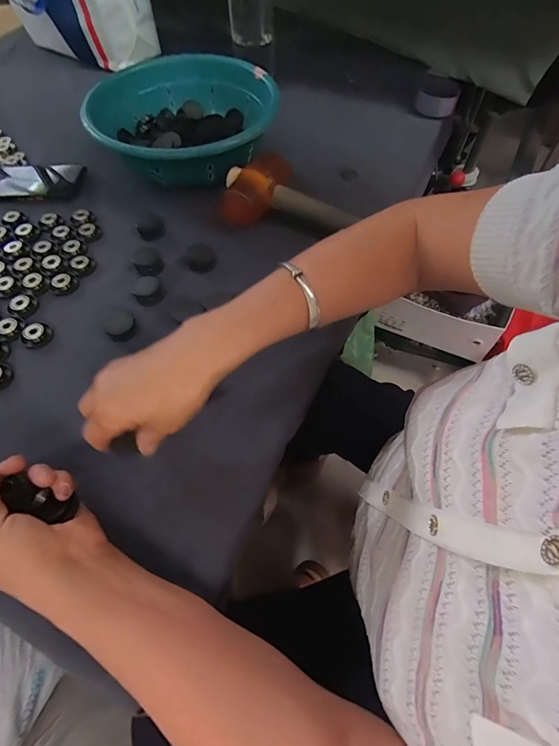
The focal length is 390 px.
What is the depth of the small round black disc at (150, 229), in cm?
50.6
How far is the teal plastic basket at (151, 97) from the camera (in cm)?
56.6
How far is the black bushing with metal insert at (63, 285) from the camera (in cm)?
46.6
